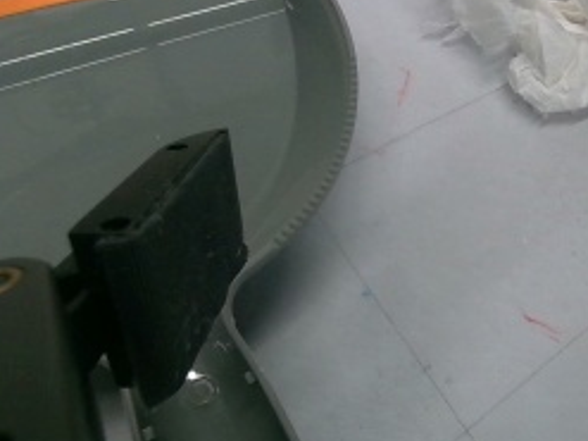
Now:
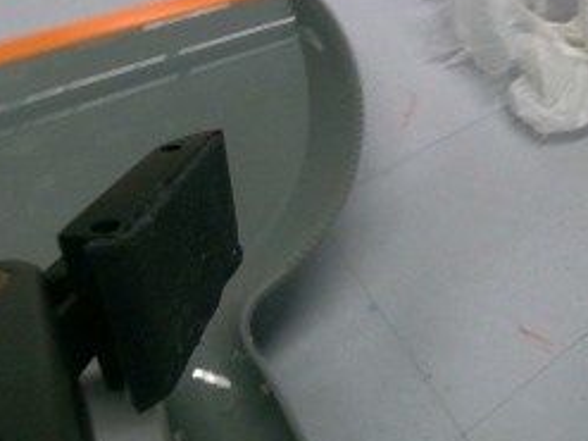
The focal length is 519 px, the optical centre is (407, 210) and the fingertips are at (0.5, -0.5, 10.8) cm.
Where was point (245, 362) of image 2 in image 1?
[230, 351]
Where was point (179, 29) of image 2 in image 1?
[154, 0]
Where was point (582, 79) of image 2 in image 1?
[584, 57]
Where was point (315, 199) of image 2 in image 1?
[303, 176]
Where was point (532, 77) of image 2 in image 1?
[532, 54]
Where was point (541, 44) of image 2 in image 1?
[542, 19]
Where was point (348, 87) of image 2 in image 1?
[340, 63]
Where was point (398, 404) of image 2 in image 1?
[395, 397]
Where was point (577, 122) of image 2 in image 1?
[580, 101]
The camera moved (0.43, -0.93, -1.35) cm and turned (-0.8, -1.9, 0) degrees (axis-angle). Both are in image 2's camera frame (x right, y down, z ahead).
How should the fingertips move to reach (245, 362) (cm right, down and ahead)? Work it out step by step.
Match in image 1: (230, 351)
Lens distortion: small
Without the rotation = (230, 351) rotated by (0.8, 1.9, 0) degrees = (250, 342)
Disparity in y = 342 - 362 = -20 px
Pixels from centre = 342 - 210 = 132 px
Depth = (focal length · move down - pixels from centre · move ahead) / disparity = (519 · (-0.93) - 132 · (-1.35)) / (-20) = (-482.67 - (-178.2)) / (-20) = -304.47 / (-20) = 15.2 cm
Right of the camera = (x - centre x) · depth / focal length = (245 - 407) · 15.2 / 519 = -4.7 cm
Down from the camera = (y - centre y) · depth / focal length = (362 - 210) · 15.2 / 519 = 4.5 cm
Offset = (right, down, depth) - fingertips = (-4.7, 4.5, 15.2) - (0.5, -0.5, 10.8) = (-5.2, 5.0, 4.4) cm
Between the fingers? no
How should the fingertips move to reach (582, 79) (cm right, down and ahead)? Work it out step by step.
Match in image 1: (584, 57)
Lens distortion: small
Without the rotation = (584, 57) rotated by (0.8, 1.9, 0) degrees = (604, 47)
Disparity in y = 47 - 79 = -32 px
Pixels from centre = 47 - 210 = -163 px
Depth = (focal length · move down - pixels from centre · move ahead) / disparity = (519 · (-0.93) - (-163) · (-1.35)) / (-32) = (-482.67 - 220.05) / (-32) = -702.72 / (-32) = 22.0 cm
Right of the camera = (x - centre x) · depth / focal length = (582 - 407) · 22.0 / 519 = 7.4 cm
Down from the camera = (y - centre y) · depth / focal length = (79 - 210) · 22.0 / 519 = -5.6 cm
Offset = (right, down, depth) - fingertips = (7.4, -5.6, 22.0) - (0.5, -0.5, 10.8) = (6.9, -5.1, 11.2) cm
Between the fingers? no
